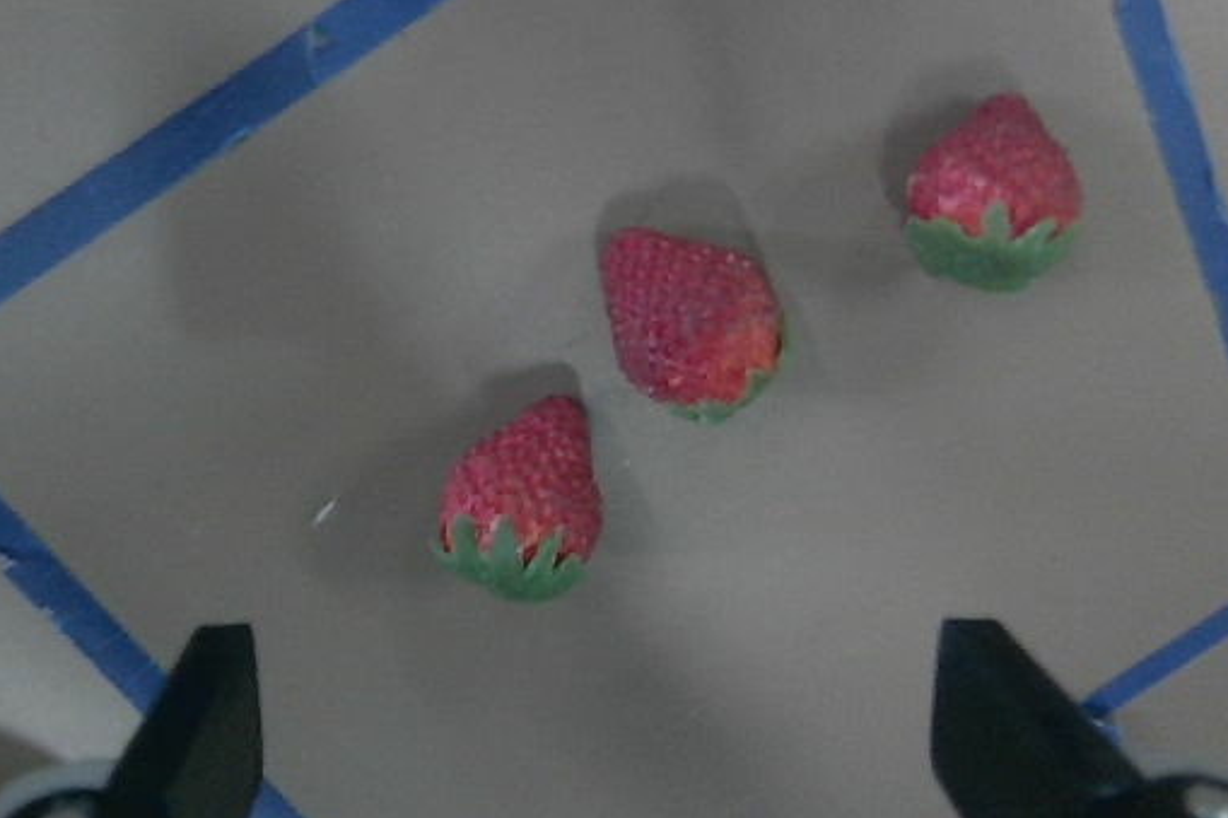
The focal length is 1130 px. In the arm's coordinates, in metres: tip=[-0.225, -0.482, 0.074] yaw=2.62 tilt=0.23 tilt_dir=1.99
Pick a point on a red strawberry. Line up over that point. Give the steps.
Red strawberry: at (696, 317)
Going straight down, the gripper lands at: (533, 506)
Gap right in the picture ≈ 0.030 m
Gap up in the picture ≈ 0.032 m
Picture right, in the arm's axes = (cos(yaw), sin(yaw)) = (cos(2.62), sin(2.62)) = (-0.867, 0.498)
Picture up, in the arm's axes = (-sin(yaw), cos(yaw)) = (-0.498, -0.867)
Move = gap right · picture right + gap up · picture up = 0.030 · (-0.867, 0.498) + 0.032 · (-0.498, -0.867) = (-0.042, -0.013) m
Target = tip + move = (-0.225, -0.482) + (-0.042, -0.013) = (-0.267, -0.495) m
Distance to move = √((-0.042)² + (-0.013)²) = 0.044 m
Already lined up (within 0.02 m)? 0.044 ≥ 0.02, so no
